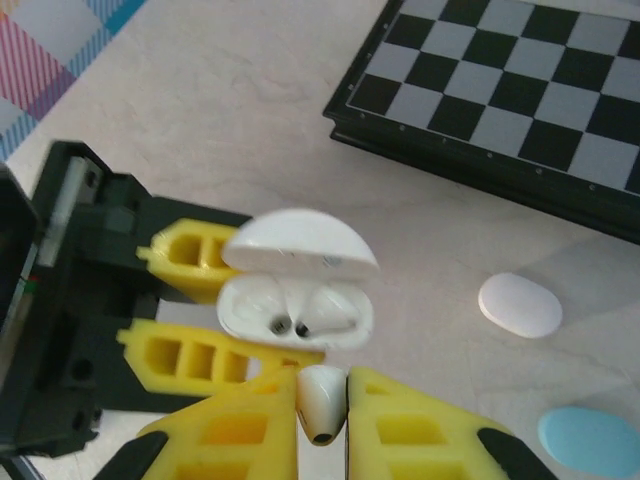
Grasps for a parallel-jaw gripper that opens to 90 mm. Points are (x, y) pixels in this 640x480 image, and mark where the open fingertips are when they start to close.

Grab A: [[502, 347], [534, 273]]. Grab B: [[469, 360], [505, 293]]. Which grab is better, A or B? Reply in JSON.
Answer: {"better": "A", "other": "finger_hits_object"}

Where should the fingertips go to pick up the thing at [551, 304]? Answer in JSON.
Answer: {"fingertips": [[494, 340], [532, 276]]}

